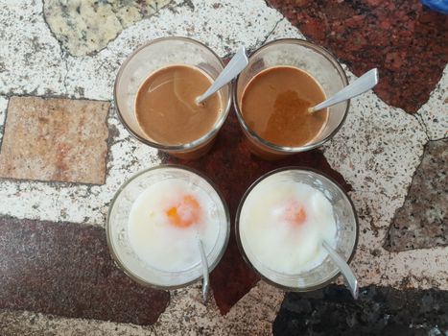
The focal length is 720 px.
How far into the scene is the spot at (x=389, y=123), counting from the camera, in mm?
501 mm
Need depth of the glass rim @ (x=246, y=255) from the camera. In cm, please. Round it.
45 cm
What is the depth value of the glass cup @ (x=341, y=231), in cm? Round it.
46 cm
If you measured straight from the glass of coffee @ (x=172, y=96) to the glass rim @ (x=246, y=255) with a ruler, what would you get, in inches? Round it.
4 in
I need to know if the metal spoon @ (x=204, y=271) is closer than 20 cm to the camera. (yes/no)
no
